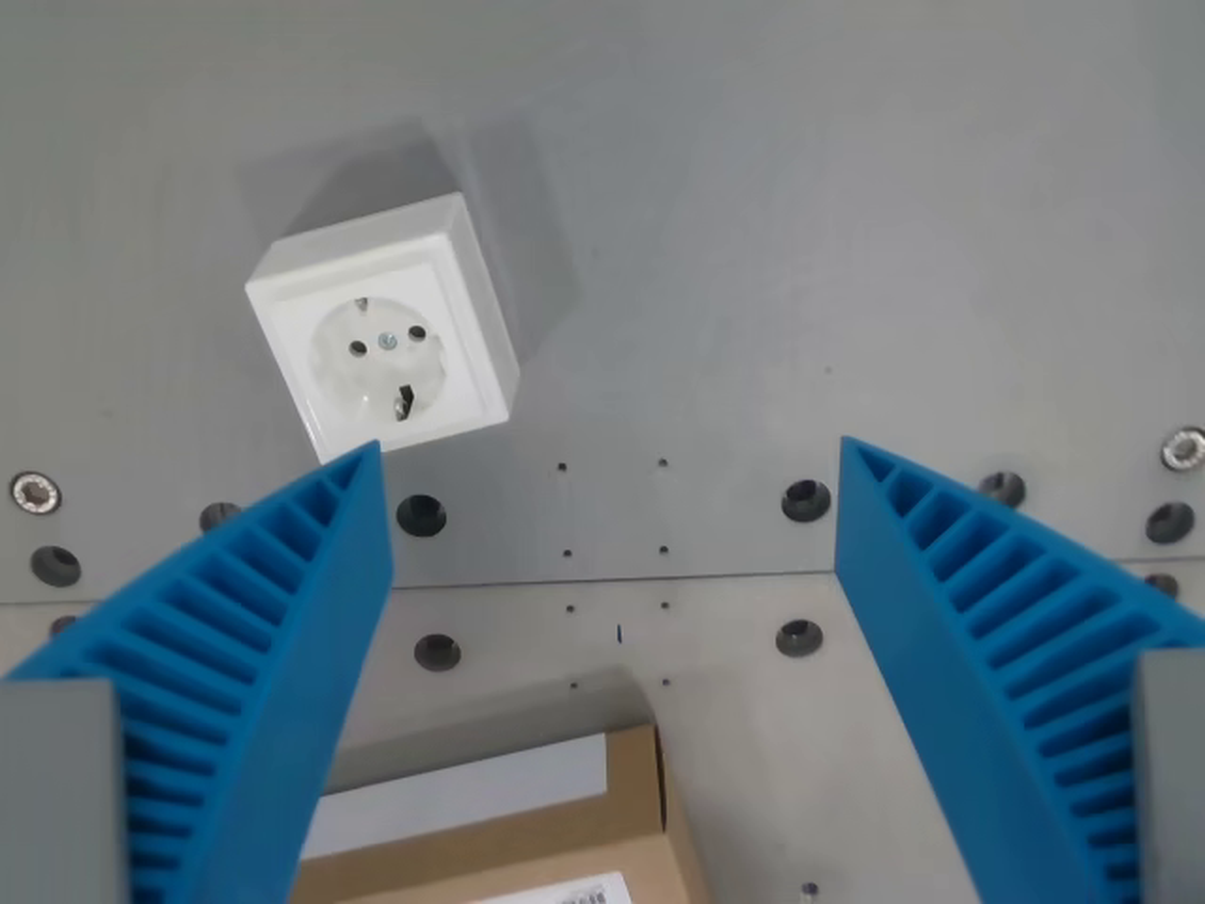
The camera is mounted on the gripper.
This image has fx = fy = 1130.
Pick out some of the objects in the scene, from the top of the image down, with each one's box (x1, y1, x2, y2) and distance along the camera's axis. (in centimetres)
white power socket: [247, 194, 520, 461], 34.5 cm
brown cardboard box: [290, 725, 710, 904], 40.3 cm

